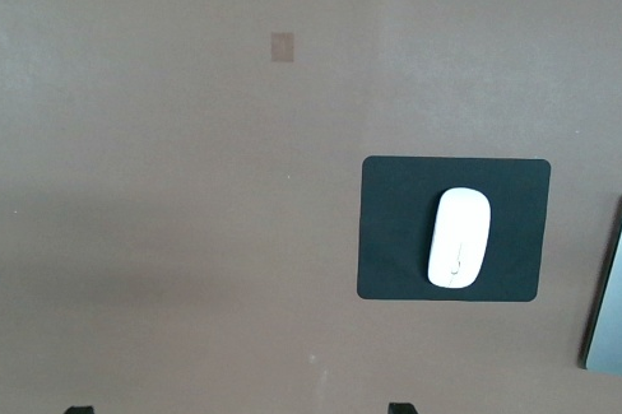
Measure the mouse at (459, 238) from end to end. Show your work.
Physical span: about 11.1 cm
Edge pixels: (451, 288), (468, 189)
Span in the image = sqrt((468 - 451)^2 + (288 - 189)^2) = 100 px
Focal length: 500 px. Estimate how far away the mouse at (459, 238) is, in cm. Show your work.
Distance from the camera = focal length * physical span / span in the image = 500 * 11.1 / 100 = 55.5 cm
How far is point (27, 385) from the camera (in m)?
0.592
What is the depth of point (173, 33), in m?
0.520
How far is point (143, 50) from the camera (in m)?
0.524
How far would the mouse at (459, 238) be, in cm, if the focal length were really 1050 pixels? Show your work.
Distance from the camera = focal length * physical span / span in the image = 1050 * 11.1 / 100 = 116.5 cm
